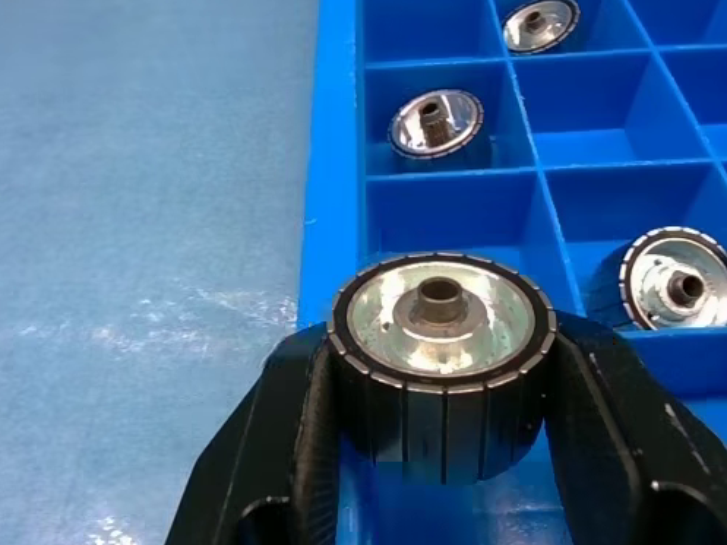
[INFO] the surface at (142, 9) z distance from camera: 0.311 metres
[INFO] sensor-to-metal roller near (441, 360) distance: 0.089 metres
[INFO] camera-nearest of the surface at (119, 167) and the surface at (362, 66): The surface at (362, 66)
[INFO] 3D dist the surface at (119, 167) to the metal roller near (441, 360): 0.194 metres
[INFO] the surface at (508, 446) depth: 0.091 metres
